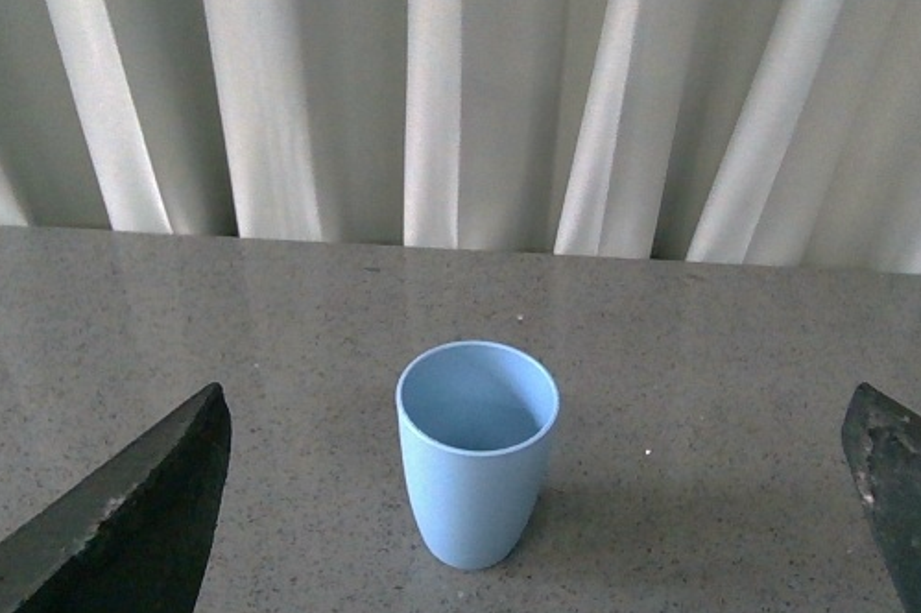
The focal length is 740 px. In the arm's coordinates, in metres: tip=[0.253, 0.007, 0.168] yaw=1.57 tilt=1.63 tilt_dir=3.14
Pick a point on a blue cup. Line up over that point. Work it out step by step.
Blue cup: at (475, 401)
Going straight down, the gripper lands: below the picture
Gap right in the picture ≈ 0.006 m
Gap up in the picture ≈ 0.245 m
Picture right, in the arm's axes = (cos(yaw), sin(yaw)) = (cos(1.57), sin(1.57)) = (0.001, 1.000)
Picture up, in the arm's axes = (-sin(yaw), cos(yaw)) = (-1.000, 0.001)
Move = gap right · picture right + gap up · picture up = 0.006 · (0.001, 1.000) + 0.245 · (-1.000, 0.001) = (-0.245, 0.006) m
Target = tip + move = (0.253, 0.007) + (-0.245, 0.006) = (0.008, 0.013) m
Distance to move = √((-0.245)² + 0.006²) = 0.245 m
Already lined up (within 0.02 m)? 0.245 ≥ 0.02, so no
